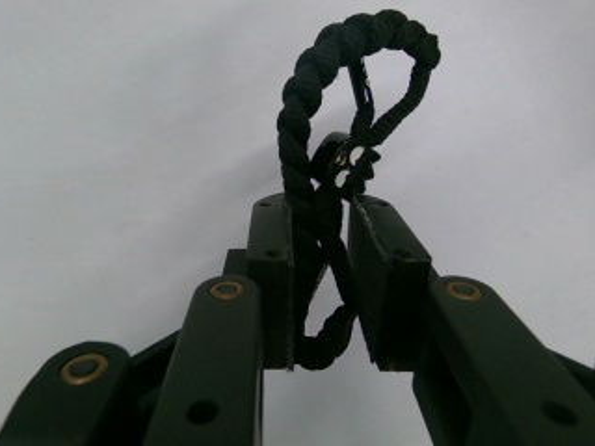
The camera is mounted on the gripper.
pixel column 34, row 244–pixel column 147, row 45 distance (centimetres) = 8.1
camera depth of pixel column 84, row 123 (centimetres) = 13.7
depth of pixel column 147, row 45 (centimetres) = 13.9
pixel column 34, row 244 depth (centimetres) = 13.7
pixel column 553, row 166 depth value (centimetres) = 16.5
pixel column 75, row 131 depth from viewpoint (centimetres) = 13.7
